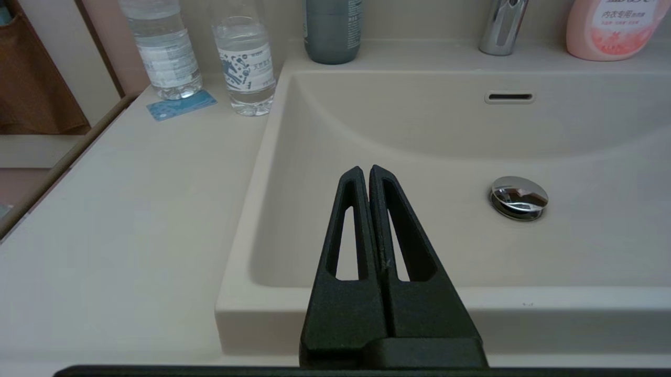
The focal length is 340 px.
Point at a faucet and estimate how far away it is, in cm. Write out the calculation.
Pixel: (509, 28)
Edge pixels: (487, 21), (518, 30)
Size in pixels = sqrt((518 - 487)^2 + (30 - 21)^2) = 32 px
True size ≈ 4.2 cm
Distance = focal length * true size / size in pixels = 340 * 4.2 / 32 = 44.6 cm
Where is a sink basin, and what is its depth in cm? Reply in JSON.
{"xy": [560, 276], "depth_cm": 33.9}
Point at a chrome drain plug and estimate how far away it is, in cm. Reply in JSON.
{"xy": [518, 198], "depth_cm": 40.8}
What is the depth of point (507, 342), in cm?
20.2
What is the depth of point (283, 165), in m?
0.302
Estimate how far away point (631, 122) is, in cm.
44.7
